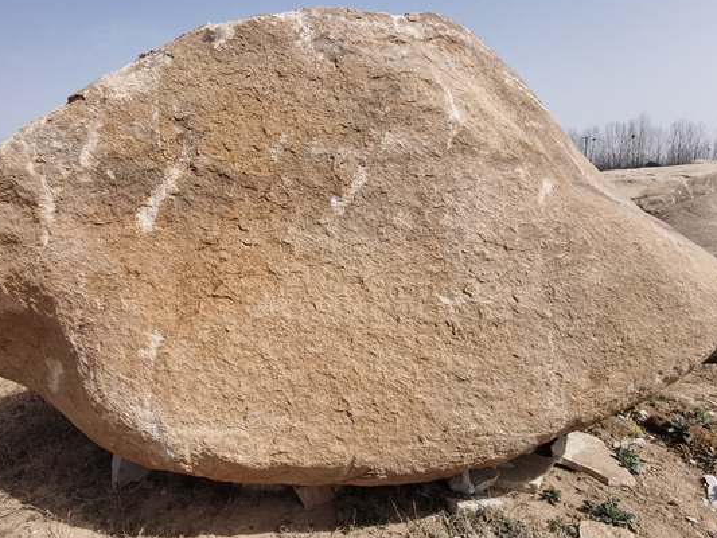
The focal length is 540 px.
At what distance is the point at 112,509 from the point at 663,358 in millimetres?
2340

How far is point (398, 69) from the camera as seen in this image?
2.24 m

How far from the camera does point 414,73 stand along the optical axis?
88.3 inches

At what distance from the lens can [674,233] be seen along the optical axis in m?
2.84

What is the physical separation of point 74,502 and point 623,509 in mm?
2359

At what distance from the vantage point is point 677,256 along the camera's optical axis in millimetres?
2418

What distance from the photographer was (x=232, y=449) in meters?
1.87

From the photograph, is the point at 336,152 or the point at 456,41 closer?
the point at 336,152

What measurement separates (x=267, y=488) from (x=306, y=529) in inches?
11.6

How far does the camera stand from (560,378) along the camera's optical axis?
80.0 inches

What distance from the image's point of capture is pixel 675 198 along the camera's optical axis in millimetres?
4813

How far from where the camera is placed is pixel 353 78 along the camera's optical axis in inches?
86.6

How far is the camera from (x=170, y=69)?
7.16ft

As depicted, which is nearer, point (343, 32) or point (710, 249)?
point (343, 32)

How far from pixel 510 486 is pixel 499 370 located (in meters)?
0.72

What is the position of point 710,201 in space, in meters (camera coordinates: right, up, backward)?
(3.05, 0.59, -4.75)

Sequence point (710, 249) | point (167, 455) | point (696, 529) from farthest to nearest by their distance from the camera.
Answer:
1. point (710, 249)
2. point (696, 529)
3. point (167, 455)

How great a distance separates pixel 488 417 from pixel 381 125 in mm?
1190

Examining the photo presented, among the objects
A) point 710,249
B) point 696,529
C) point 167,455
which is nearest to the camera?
point 167,455

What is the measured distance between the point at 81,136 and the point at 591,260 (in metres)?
2.10

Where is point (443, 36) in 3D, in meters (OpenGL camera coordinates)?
(0.40, 1.10, -2.55)

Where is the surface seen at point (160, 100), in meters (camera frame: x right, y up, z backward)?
(-0.80, 0.68, -2.14)

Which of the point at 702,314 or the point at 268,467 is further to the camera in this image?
the point at 702,314
